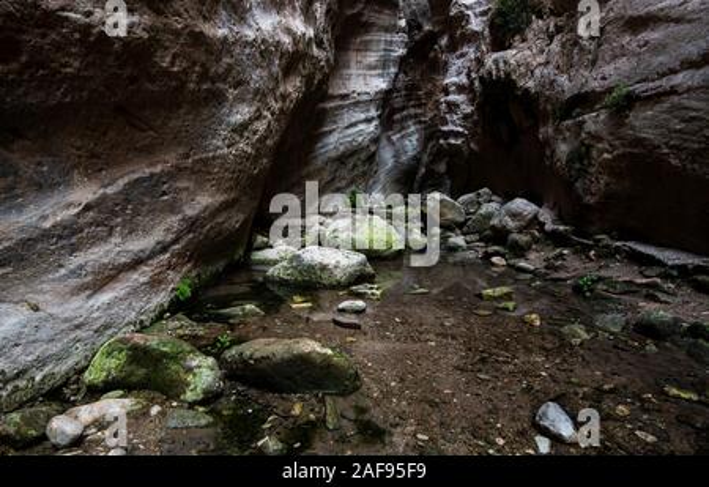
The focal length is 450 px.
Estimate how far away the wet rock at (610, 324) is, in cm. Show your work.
Edge pixels: (593, 322), (627, 322)
Actual size ~ 35.7 cm
Size in the image = 627 - 593 = 34 px
Distance from the camera = focal length * actual size / size in the image = 450 * 35.7 / 34 = 472.5 cm
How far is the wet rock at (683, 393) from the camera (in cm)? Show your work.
Edge pixels: (663, 389), (700, 398)
Actual size ~ 28.7 cm
Size in the image = sqrt((700 - 663)**2 + (398 - 389)**2) = 38 px
Distance from the camera = focal length * actual size / size in the image = 450 * 28.7 / 38 = 339.9 cm
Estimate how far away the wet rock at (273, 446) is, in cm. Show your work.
Edge pixels: (256, 446), (286, 446)
Actual size ~ 18.5 cm
Size in the image = 286 - 256 = 30 px
Distance from the camera = focal length * actual size / size in the image = 450 * 18.5 / 30 = 277.5 cm
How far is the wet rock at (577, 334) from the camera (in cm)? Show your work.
Edge pixels: (562, 335), (590, 335)
Actual size ~ 28.1 cm
Size in the image = 590 - 562 = 28 px
Distance from the camera = focal length * actual size / size in the image = 450 * 28.1 / 28 = 451.6 cm
